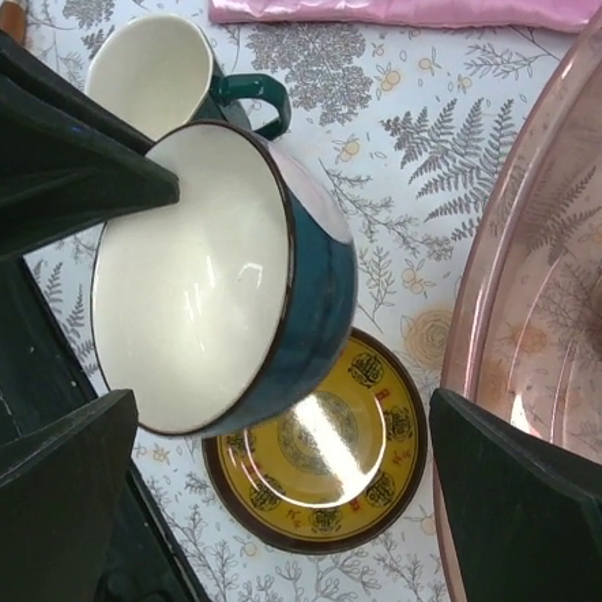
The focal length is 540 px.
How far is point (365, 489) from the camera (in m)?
0.345
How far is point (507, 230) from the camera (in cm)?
20.3
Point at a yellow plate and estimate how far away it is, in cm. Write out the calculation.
Position in the image: (318, 480)
Opposite edges: (242, 525), (417, 393)
Size in the image = √((417 − 242)² + (525 − 393)²) = 219 px
Real size ≈ 14.4 cm
Depth = focal length × real size / size in the image = 540 × 14.4 / 219 = 35.5 cm
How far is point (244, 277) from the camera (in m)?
0.213
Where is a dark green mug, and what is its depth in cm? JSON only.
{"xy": [157, 78], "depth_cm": 33.2}
